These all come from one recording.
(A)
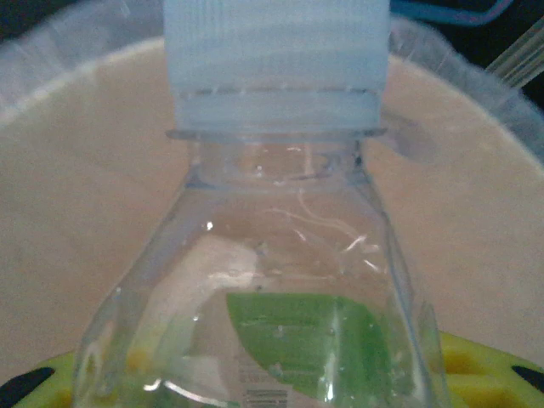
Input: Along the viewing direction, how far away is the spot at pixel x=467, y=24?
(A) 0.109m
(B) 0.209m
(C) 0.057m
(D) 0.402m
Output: (D)
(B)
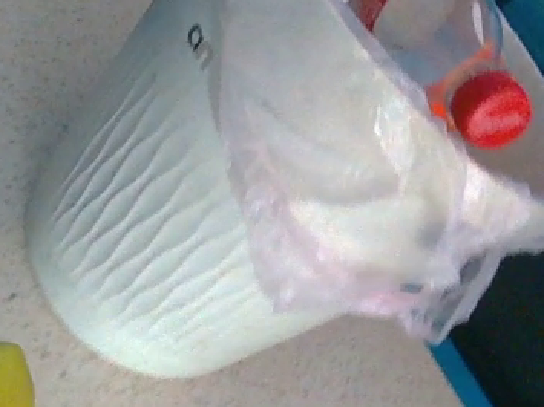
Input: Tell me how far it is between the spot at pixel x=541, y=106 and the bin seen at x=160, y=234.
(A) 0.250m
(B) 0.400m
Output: (A)
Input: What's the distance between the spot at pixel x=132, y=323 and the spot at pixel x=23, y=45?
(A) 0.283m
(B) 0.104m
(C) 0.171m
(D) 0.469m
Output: (A)
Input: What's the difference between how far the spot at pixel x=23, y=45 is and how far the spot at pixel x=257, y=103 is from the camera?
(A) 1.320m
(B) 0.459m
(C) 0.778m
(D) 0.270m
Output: (D)
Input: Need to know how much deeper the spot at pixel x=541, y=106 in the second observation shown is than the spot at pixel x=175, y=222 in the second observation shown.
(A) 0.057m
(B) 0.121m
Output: (A)
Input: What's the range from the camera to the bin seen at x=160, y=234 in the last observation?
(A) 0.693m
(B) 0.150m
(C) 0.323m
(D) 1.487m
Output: (C)
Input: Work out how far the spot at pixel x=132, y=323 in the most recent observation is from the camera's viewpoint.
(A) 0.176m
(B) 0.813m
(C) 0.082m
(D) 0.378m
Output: (D)
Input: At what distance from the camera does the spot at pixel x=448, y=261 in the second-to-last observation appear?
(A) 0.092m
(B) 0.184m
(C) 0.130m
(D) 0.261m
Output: (B)
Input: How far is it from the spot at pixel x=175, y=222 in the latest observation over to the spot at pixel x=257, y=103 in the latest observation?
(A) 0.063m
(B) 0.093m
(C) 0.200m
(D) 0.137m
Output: (B)
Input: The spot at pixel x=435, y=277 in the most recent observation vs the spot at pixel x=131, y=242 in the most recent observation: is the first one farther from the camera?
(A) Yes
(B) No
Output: (B)
